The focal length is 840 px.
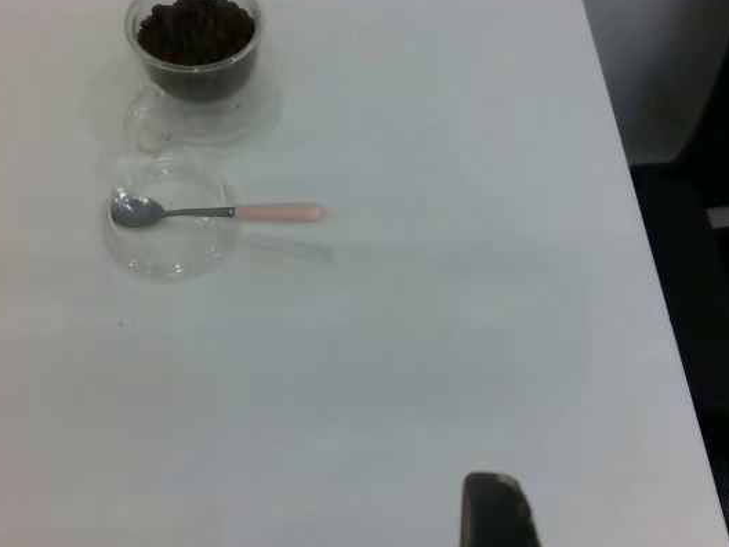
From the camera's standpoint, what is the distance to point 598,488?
474 mm

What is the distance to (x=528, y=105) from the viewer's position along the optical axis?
2.008ft

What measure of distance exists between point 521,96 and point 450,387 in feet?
0.78

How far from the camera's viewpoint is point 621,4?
99.2 centimetres

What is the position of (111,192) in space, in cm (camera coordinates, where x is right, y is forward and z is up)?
(-16.4, 54.3, 5.2)

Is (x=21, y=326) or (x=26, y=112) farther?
(x=26, y=112)

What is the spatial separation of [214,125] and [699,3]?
64.0cm

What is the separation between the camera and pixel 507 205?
1.857 feet

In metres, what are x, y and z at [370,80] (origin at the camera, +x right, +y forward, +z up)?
(0.004, 0.613, 0.139)

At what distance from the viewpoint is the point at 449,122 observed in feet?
1.97

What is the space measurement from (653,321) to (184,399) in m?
0.29

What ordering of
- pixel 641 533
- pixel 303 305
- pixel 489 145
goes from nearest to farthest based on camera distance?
1. pixel 641 533
2. pixel 303 305
3. pixel 489 145

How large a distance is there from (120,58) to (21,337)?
0.23 m

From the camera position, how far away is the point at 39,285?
506mm

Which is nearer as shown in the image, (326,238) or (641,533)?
(641,533)

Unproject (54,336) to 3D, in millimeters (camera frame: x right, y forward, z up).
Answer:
(-183, 492, -37)

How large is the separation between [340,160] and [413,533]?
25.3 cm

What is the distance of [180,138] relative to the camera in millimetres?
571

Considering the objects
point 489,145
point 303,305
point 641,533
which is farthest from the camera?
point 489,145

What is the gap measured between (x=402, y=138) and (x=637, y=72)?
0.59 metres

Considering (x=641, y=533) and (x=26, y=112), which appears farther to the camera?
(x=26, y=112)

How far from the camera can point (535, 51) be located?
0.64 meters

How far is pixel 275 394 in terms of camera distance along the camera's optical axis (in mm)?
486
